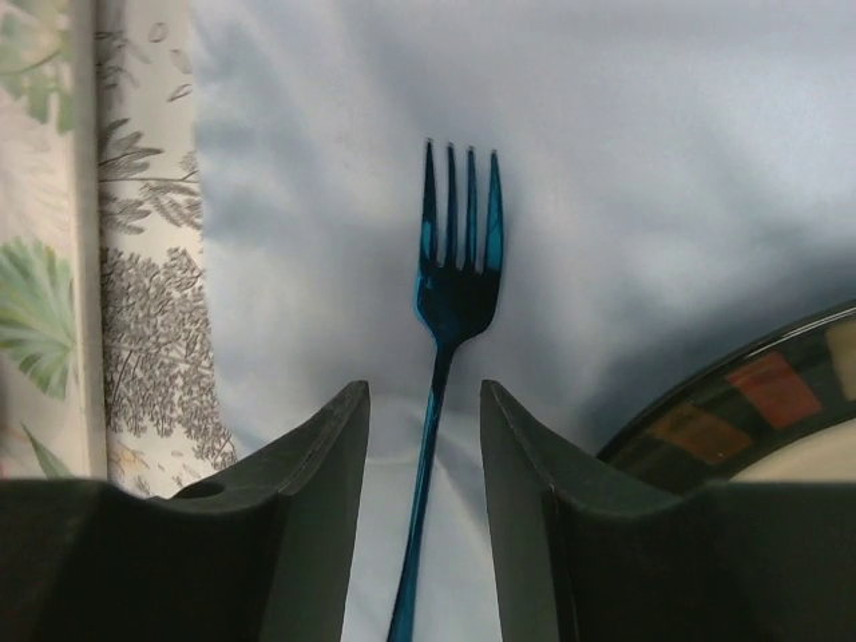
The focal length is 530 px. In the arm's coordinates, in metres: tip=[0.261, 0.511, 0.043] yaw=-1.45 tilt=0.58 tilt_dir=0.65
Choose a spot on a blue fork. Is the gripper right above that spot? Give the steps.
Blue fork: at (456, 290)
Going straight down, the gripper lands at: (438, 373)
Gap right in the image ≈ 0.006 m
Gap up in the image ≈ 0.027 m
Image right, in the arm's axes = (cos(yaw), sin(yaw)) = (cos(-1.45), sin(-1.45)) = (0.121, -0.993)
Image up, in the arm's axes = (-sin(yaw), cos(yaw)) = (0.993, 0.121)
Move = gap right × image right + gap up × image up = 0.006 × (0.121, -0.993) + 0.027 × (0.993, 0.121) = (0.028, -0.003) m
Target = tip + move = (0.261, 0.511) + (0.028, -0.003) = (0.289, 0.508) m
Length of the move = √(0.028² + (-0.003)²) = 0.028 m
Lined up (within 0.02 m)? 0.028 ≥ 0.02, so no
